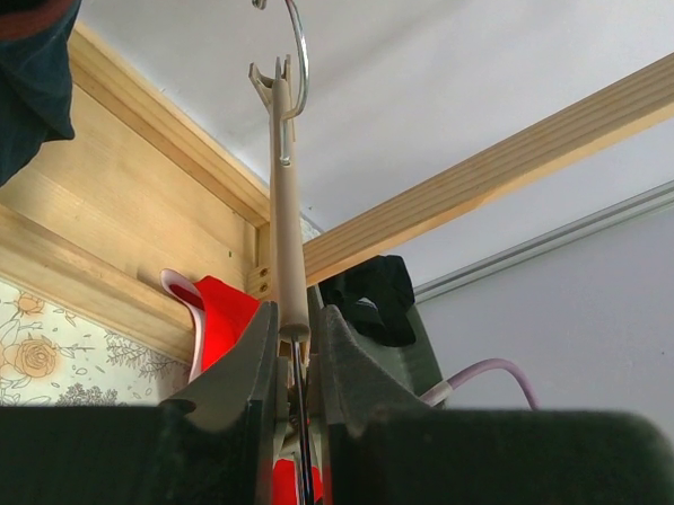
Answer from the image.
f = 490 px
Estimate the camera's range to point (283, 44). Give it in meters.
0.567 meters.
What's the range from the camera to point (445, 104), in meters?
0.677 meters.
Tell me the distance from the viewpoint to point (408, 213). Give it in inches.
18.3 inches.
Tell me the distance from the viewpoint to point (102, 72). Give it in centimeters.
43.9 centimeters.
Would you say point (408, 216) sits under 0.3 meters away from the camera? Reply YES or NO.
NO.
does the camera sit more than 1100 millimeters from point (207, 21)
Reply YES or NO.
NO.
